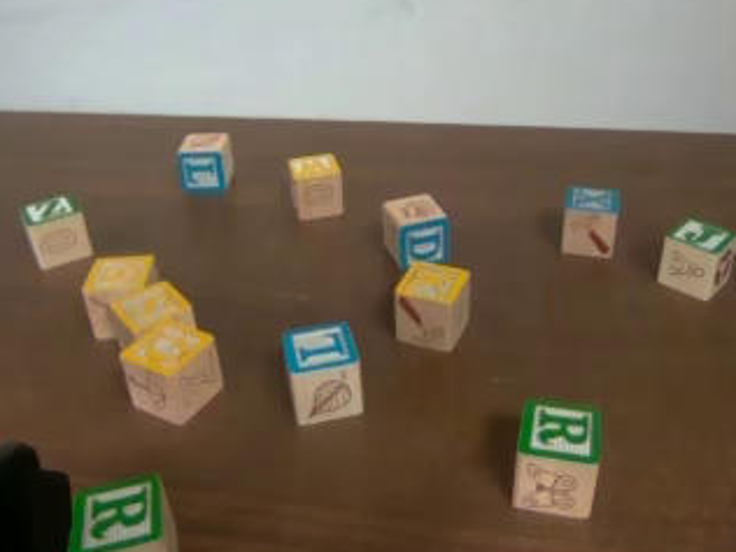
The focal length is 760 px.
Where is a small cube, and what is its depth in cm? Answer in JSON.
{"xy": [699, 243], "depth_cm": 41.3}
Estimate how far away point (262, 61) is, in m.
0.618
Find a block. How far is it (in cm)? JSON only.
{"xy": [555, 480], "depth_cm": 28.4}
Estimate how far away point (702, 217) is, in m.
0.490
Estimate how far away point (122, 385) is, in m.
0.359
